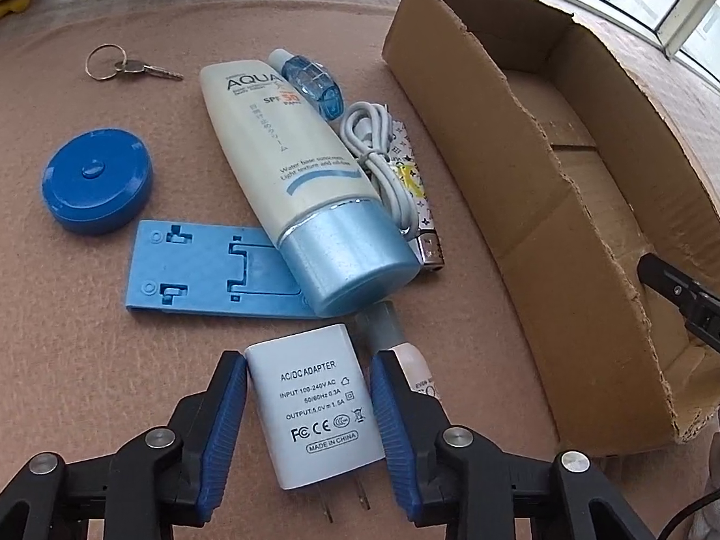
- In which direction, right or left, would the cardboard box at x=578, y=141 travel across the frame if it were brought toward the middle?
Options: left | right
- left
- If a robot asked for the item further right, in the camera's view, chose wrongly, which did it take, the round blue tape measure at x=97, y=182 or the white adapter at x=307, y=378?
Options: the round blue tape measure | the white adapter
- the round blue tape measure
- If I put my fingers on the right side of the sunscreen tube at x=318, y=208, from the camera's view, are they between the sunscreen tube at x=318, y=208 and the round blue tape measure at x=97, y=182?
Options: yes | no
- no
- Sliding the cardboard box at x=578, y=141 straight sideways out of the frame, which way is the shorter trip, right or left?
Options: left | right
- right
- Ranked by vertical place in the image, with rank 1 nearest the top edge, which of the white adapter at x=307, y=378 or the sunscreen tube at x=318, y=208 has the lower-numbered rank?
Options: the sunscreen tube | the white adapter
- the sunscreen tube
